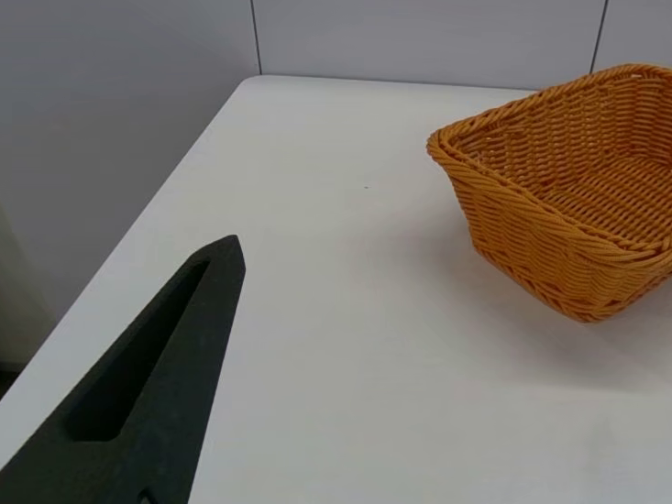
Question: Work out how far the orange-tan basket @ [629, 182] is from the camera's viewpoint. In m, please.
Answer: approx. 0.510 m

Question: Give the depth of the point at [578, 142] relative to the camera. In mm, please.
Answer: approx. 501 mm

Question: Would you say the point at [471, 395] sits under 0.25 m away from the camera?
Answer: no

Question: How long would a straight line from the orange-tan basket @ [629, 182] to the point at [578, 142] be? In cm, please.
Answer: approx. 6.4 cm

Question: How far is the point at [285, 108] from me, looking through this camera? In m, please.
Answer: approx. 0.662 m

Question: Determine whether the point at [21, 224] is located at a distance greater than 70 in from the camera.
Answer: no

